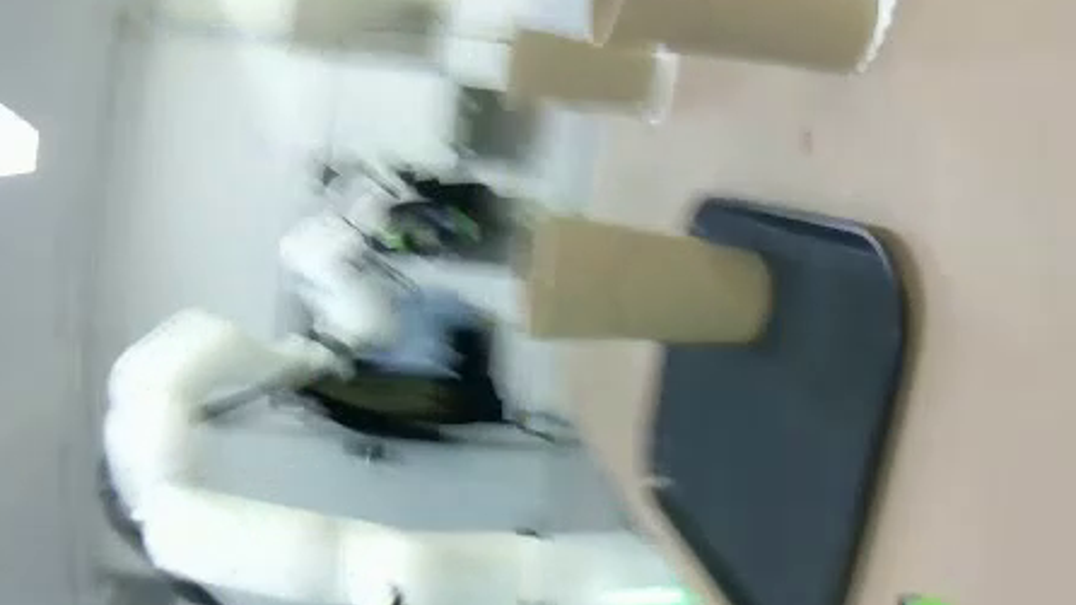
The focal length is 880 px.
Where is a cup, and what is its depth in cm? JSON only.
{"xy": [601, 280], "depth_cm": 53.7}
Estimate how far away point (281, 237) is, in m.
3.88
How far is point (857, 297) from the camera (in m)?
0.47
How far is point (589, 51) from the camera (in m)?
0.82
